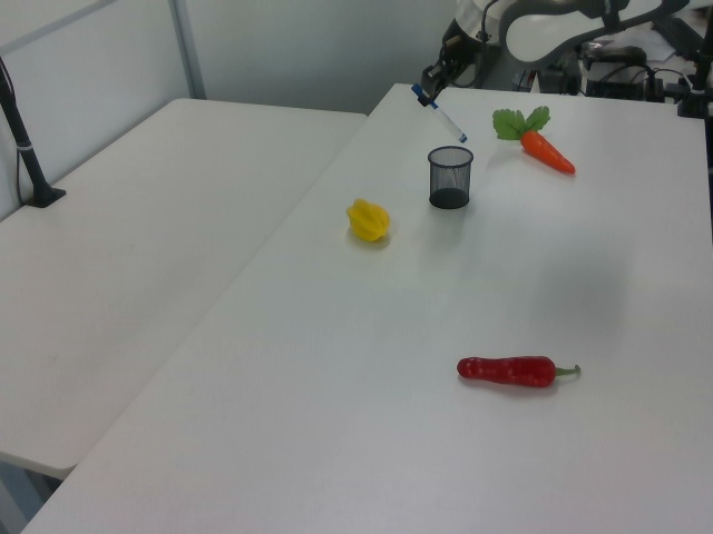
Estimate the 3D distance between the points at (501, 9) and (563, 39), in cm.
14.7
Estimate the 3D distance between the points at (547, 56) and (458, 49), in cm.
19.9
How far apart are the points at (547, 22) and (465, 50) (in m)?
0.204
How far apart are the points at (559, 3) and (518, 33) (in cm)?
6.6
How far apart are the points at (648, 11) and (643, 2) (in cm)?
1.4
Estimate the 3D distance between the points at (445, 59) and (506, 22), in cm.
18.5
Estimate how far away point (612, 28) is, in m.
0.919
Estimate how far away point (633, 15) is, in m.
0.899
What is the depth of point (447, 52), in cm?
114.7
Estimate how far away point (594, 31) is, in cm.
93.0
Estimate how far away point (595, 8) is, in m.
0.912
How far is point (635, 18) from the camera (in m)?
0.902
